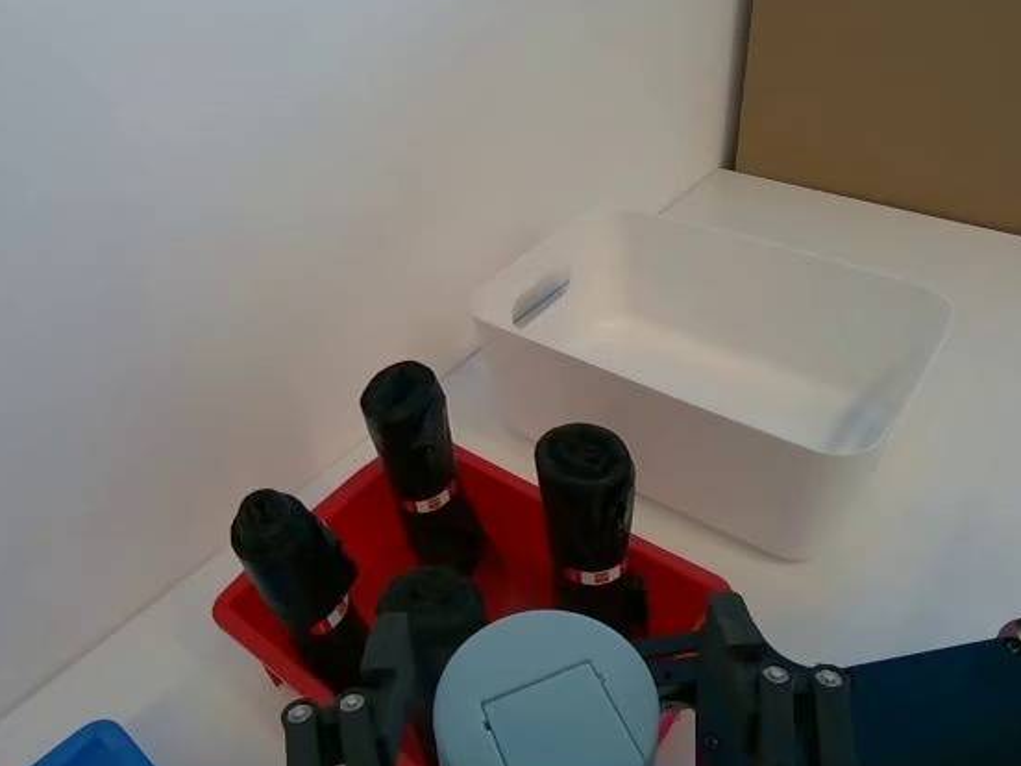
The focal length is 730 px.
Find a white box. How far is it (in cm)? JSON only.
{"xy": [753, 369], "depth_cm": 62.5}
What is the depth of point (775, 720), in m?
0.147
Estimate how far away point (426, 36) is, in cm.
50.5
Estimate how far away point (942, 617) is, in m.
0.445
